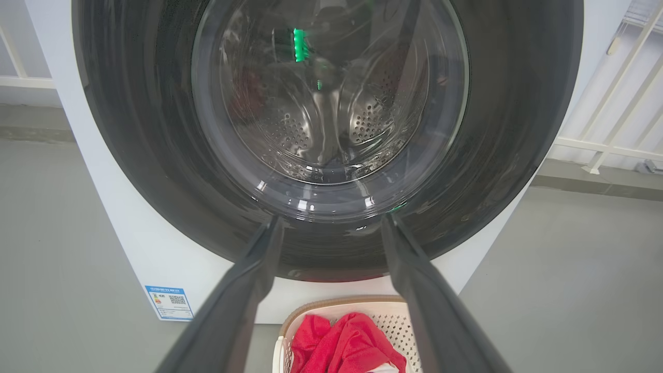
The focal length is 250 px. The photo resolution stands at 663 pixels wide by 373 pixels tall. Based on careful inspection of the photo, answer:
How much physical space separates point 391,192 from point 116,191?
375mm

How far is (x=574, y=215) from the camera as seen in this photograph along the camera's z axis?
1019mm

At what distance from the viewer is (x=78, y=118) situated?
0.899ft

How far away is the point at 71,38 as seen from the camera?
23.2cm

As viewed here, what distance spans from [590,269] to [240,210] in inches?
42.68

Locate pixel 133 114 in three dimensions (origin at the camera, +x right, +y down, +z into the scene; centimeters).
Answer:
(-20.2, -6.8, 25.2)

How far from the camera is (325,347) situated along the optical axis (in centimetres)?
40.1

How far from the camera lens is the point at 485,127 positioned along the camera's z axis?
0.277 metres

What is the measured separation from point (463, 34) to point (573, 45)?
0.320 ft

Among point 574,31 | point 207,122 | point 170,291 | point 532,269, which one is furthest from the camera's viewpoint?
point 532,269

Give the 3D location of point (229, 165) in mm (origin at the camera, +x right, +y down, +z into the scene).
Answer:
(-133, -21, 332)

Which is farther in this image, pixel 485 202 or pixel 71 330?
pixel 71 330

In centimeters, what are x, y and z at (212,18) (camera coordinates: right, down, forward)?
(-11.7, -16.0, 24.3)

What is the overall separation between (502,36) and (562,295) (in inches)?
32.07

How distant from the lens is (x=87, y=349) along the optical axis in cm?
45.4

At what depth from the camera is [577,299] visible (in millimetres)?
676

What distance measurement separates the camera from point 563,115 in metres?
0.252

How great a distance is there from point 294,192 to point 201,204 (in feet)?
0.399

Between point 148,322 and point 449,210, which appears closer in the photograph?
point 449,210

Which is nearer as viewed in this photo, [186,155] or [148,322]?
[186,155]

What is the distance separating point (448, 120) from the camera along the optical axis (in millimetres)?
298

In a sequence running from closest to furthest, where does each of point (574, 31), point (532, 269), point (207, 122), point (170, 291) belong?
1. point (574, 31)
2. point (207, 122)
3. point (170, 291)
4. point (532, 269)

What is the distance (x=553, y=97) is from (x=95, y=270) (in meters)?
0.925
